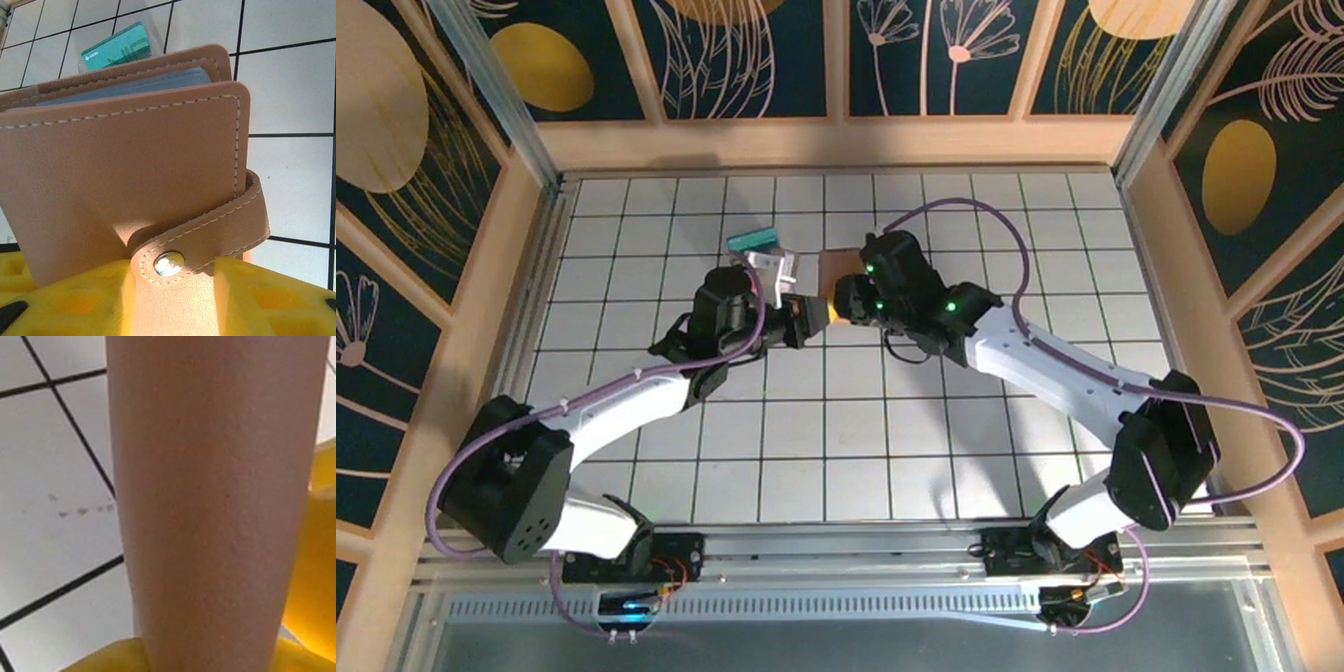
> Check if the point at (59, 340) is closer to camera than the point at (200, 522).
nope
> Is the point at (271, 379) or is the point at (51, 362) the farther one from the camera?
the point at (51, 362)
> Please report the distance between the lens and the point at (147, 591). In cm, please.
6.6 cm
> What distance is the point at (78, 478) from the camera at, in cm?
34.6 cm
